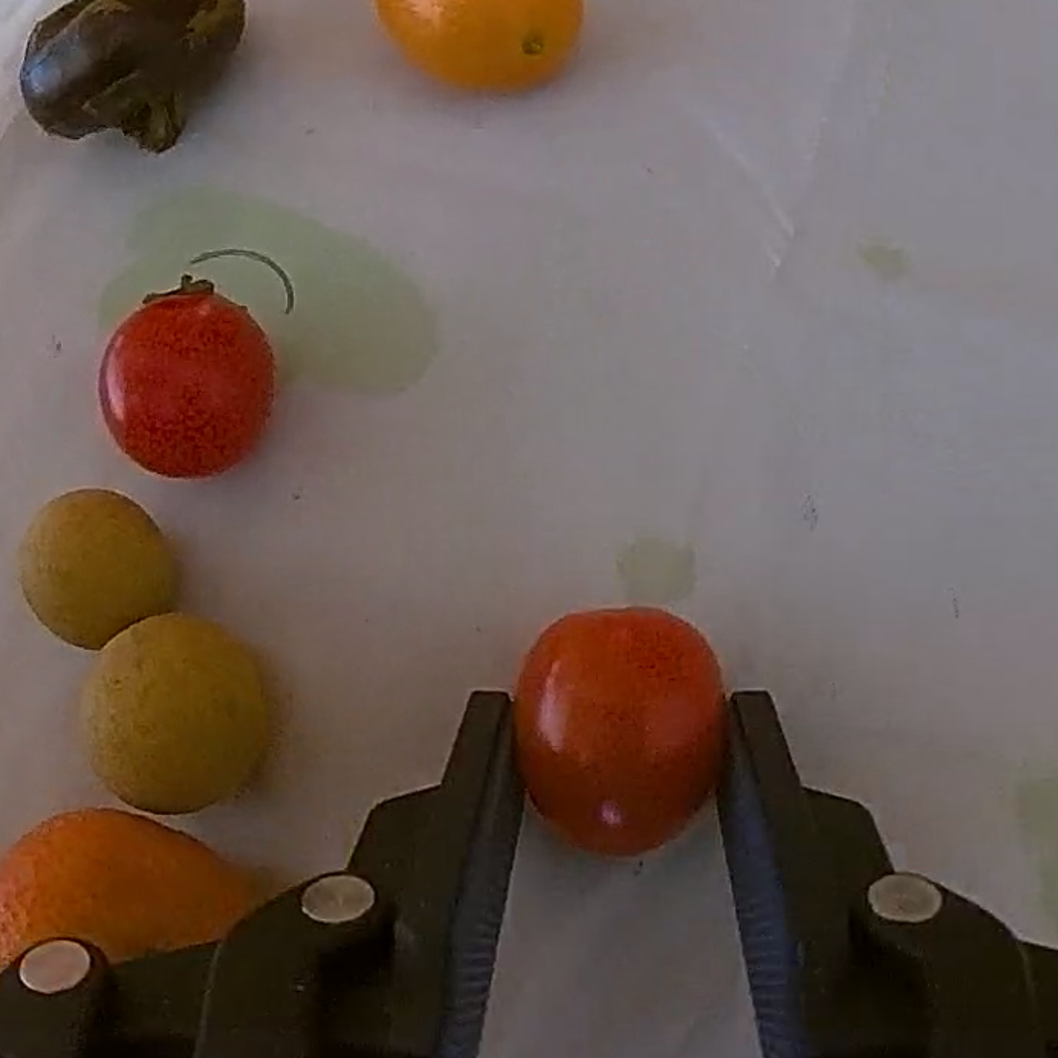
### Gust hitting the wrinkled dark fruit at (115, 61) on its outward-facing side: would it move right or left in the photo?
Right

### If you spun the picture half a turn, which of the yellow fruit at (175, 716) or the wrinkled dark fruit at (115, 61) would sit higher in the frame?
The yellow fruit

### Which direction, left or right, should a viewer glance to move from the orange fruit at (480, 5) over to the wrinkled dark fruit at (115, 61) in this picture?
Left

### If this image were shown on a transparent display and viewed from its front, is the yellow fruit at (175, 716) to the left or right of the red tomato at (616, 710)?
Left

